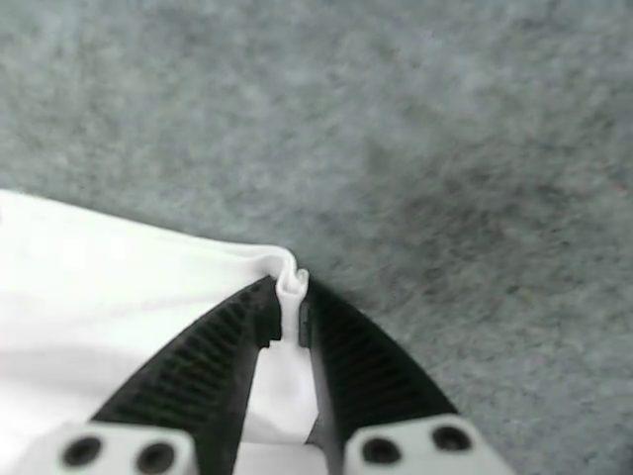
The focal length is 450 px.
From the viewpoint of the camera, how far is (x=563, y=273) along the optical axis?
0.11 metres

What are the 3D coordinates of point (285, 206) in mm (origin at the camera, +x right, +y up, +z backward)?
(-6, 6, -101)

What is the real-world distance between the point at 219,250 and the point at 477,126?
0.208 feet

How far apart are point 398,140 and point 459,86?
15 mm

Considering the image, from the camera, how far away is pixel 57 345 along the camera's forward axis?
12.4 centimetres

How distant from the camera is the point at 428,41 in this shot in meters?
0.08

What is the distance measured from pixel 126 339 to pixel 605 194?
12.2 cm

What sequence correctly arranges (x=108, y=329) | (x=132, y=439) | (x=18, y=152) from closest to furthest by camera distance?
(x=132, y=439) → (x=18, y=152) → (x=108, y=329)

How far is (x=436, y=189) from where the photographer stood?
0.319ft

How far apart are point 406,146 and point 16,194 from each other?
0.287 ft

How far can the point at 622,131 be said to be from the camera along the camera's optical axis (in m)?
0.09

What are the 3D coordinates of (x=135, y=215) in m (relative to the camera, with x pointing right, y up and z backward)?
(-0.040, 0.004, -0.104)

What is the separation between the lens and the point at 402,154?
0.306 ft

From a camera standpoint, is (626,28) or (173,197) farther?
(173,197)

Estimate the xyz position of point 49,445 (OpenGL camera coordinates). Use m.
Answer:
(-0.042, -0.034, -0.072)

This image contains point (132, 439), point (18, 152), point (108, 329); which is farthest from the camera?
point (108, 329)

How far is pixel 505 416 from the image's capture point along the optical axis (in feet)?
0.45

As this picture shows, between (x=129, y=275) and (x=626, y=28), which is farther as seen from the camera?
(x=129, y=275)

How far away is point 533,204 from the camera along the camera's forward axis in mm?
98

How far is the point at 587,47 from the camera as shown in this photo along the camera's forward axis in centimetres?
8.1

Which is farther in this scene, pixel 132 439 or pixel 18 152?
pixel 18 152

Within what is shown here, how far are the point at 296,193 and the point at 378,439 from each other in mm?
51

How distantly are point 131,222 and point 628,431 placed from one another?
157 millimetres
